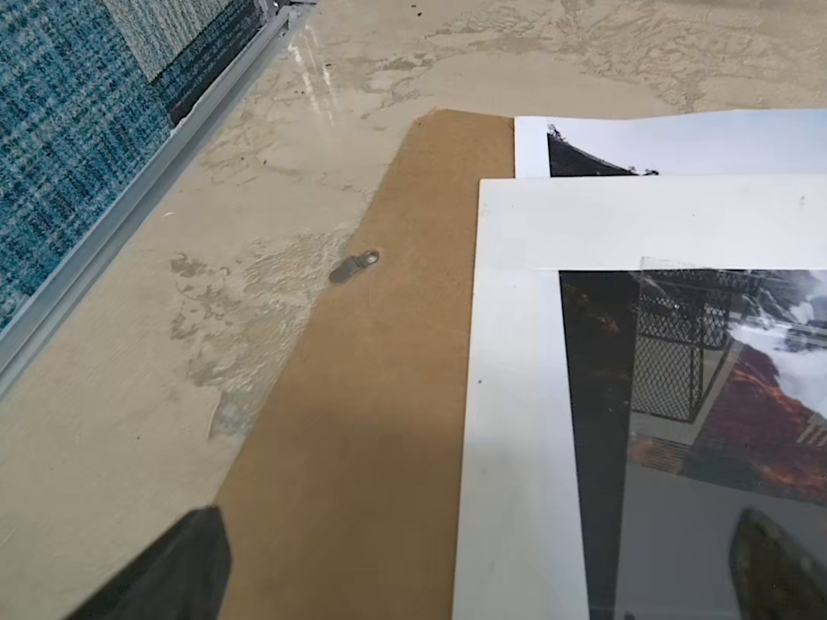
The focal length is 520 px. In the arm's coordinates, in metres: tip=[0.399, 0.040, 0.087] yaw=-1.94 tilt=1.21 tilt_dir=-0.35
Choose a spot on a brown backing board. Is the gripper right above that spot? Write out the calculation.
Brown backing board: pixel (339, 497)
Spot straight below the gripper: (483, 613)
Offset right in the image ≈ -0.045 m
Offset up in the image ≈ 0.031 m
Image right, in the arm's axes = (cos(yaw), sin(yaw)) = (cos(-1.94), sin(-1.94)) = (-0.361, -0.933)
Image up, in the arm's axes = (-sin(yaw), cos(yaw)) = (0.933, -0.361)
Move = offset right * image right + offset up * image up = -0.045 * (-0.361, -0.933) + 0.031 * (0.933, -0.361) = (0.045, 0.031) m
New position = tip + move = (0.399, 0.040) + (0.045, 0.031) = (0.444, 0.071) m
Length of the move = sqrt(0.045^2 + 0.031^2) = 0.055 m
Lined up (within 0.02 m)? 0.055 >= 0.02, so no
